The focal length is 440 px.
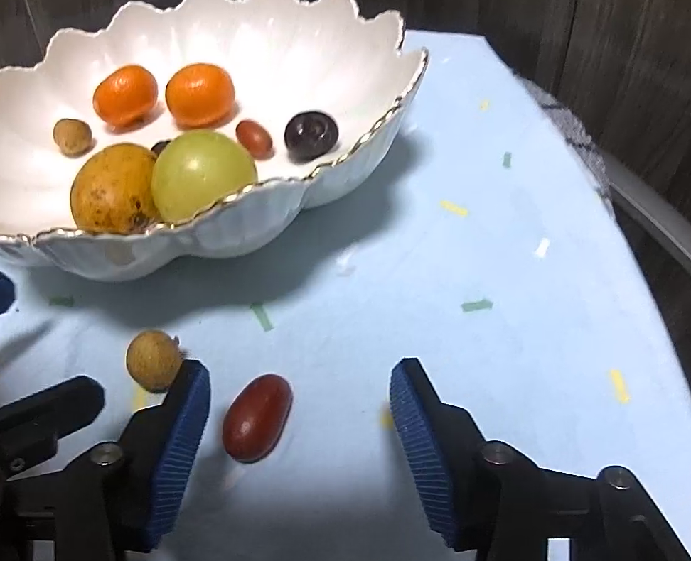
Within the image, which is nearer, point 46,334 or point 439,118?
point 46,334

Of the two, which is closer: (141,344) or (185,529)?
(185,529)

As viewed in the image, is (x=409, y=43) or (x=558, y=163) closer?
(x=558, y=163)

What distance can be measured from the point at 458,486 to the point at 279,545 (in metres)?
0.08

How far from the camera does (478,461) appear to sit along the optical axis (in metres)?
0.08

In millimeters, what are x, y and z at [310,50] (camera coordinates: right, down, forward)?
(-22, -161, 276)

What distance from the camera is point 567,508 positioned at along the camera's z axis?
68 mm

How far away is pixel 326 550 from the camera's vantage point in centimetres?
12.2

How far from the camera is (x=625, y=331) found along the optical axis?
0.17 m

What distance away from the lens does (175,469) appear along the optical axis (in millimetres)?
84

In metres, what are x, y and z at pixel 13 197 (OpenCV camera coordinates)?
(-0.192, -0.046, 0.197)

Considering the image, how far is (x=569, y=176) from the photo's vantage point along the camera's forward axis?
0.745 feet

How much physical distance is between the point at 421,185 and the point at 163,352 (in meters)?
0.15

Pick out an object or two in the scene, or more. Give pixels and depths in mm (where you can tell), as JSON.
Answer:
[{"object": "small red oval fruit", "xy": [254, 137]}, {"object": "dark purple round fruit", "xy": [311, 135], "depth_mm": 216}, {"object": "dark red oval date-like fruit", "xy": [256, 417], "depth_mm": 137}]

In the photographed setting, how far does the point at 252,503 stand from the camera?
13.1cm

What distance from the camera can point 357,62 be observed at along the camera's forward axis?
0.816 ft

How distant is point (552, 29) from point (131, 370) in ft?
1.35

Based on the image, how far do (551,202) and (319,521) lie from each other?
19.1cm
